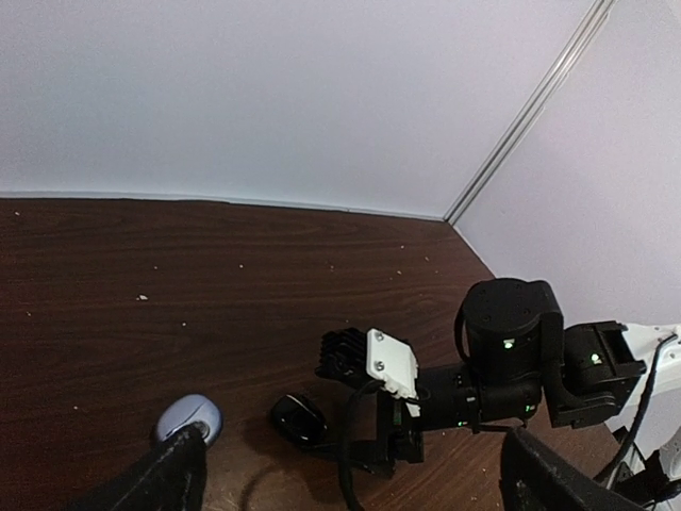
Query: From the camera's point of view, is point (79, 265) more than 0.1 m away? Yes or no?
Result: yes
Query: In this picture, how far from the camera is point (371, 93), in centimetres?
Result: That's 54 cm.
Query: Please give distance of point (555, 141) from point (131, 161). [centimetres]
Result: I get 87 cm.
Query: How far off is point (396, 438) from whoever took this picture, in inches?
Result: The depth is 10 in.
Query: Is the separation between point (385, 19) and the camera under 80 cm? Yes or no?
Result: yes
